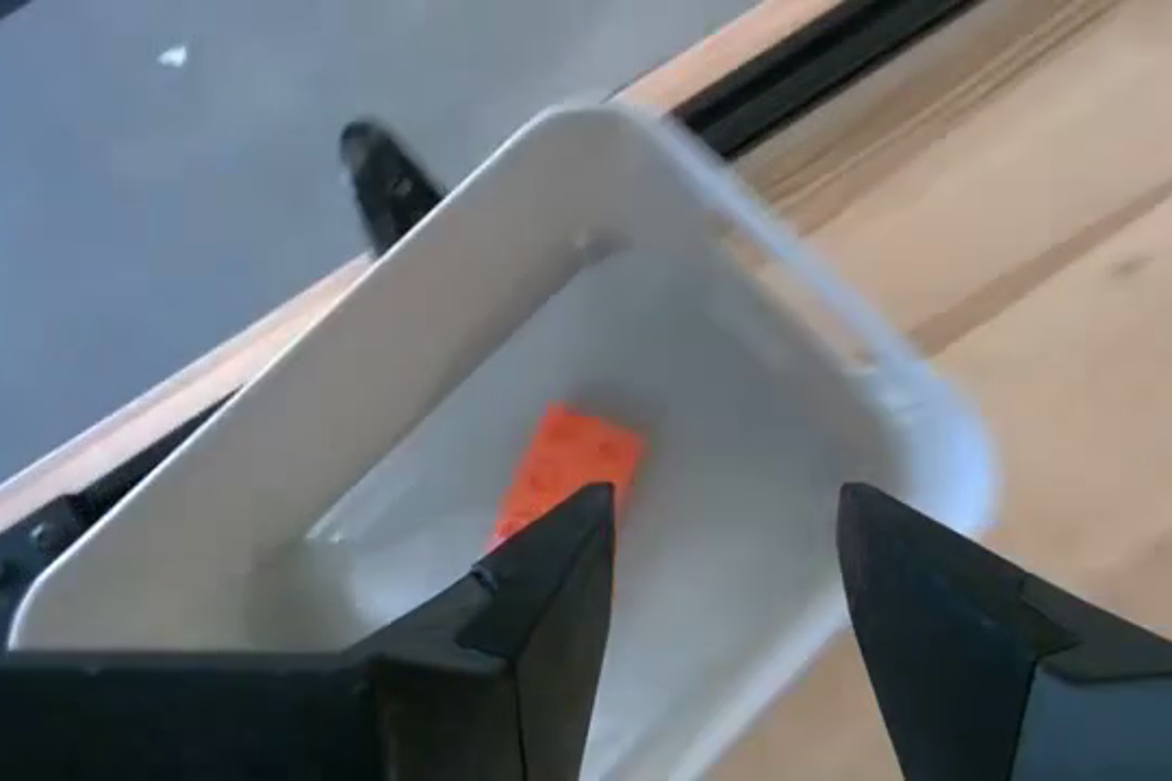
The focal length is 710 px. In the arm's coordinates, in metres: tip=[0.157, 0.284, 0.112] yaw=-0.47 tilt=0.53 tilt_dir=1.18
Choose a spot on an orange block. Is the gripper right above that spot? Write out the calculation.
Orange block: at (584, 452)
Where the gripper would land: (725, 523)
Gap right in the picture ≈ -0.045 m
Gap up in the picture ≈ 0.022 m
Picture right, in the arm's axes = (cos(yaw), sin(yaw)) = (cos(-0.47), sin(-0.47)) = (0.892, -0.453)
Picture up, in the arm's axes = (-sin(yaw), cos(yaw)) = (0.453, 0.892)
Move = gap right · picture right + gap up · picture up = -0.045 · (0.892, -0.453) + 0.022 · (0.453, 0.892) = (-0.030, 0.040) m
New position = tip + move = (0.157, 0.284) + (-0.030, 0.040) = (0.127, 0.324) m
Length of the move = √((-0.030)² + 0.040²) = 0.050 m
Lined up (within 0.02 m)? 0.050 ≥ 0.02, so no
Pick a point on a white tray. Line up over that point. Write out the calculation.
White tray: at (565, 291)
Where the gripper would land: (725, 523)
Gap right in the picture ≈ -0.053 m
Gap up in the picture ≈ 0.077 m
Picture right, in the arm's axes = (cos(yaw), sin(yaw)) = (cos(-0.47), sin(-0.47)) = (0.892, -0.453)
Picture up, in the arm's axes = (-sin(yaw), cos(yaw)) = (0.453, 0.892)
Move = gap right · picture right + gap up · picture up = -0.053 · (0.892, -0.453) + 0.077 · (0.453, 0.892) = (-0.012, 0.093) m
New position = tip + move = (0.157, 0.284) + (-0.012, 0.093) = (0.145, 0.377) m
Length of the move = √((-0.012)² + 0.093²) = 0.094 m
Already lined up (within 0.02 m)? 0.094 ≥ 0.02, so no
